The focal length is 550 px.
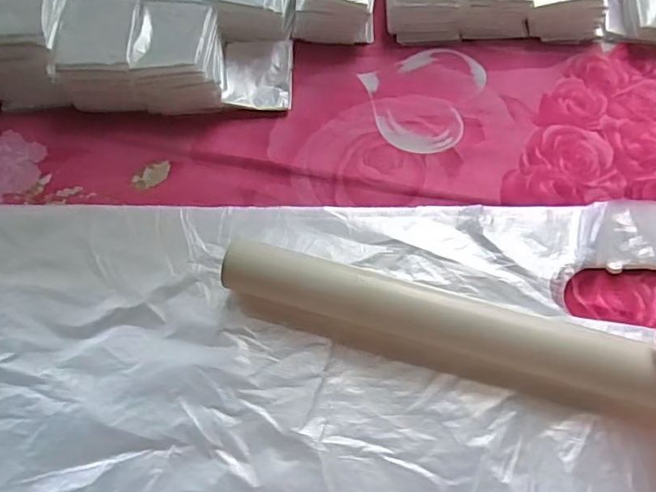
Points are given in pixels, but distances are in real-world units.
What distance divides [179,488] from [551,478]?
9.24 inches

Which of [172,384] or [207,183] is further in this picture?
[207,183]

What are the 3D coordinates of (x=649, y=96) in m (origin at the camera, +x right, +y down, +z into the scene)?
(0.294, -0.137, 0.487)

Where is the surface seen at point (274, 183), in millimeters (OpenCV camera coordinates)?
(-45, -53, 465)

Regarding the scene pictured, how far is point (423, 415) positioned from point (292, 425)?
0.087 meters

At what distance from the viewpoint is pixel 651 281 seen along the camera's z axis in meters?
0.405

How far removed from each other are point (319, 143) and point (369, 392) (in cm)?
22.3

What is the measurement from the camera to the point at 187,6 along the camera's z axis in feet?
1.629

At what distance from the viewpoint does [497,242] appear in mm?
415

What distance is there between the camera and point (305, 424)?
1.195 feet

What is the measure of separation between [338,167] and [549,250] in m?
0.184

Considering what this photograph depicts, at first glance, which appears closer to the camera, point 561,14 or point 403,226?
point 403,226

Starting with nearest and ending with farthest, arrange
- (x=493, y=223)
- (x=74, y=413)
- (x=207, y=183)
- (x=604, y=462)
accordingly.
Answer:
(x=604, y=462)
(x=74, y=413)
(x=493, y=223)
(x=207, y=183)

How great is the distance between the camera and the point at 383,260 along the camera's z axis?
418 millimetres

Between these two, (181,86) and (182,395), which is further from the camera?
(181,86)

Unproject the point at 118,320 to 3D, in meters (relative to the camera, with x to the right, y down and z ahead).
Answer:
(-0.153, 0.055, 0.409)

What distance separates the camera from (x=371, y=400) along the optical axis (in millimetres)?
371

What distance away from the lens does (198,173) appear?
47.6 centimetres

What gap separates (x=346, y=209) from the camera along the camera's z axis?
17.40 inches

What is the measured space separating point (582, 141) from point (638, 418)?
0.238 meters

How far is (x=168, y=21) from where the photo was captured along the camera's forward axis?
49.1cm

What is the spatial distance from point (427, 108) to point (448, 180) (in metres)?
0.081

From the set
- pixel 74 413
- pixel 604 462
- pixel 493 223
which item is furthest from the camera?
pixel 493 223
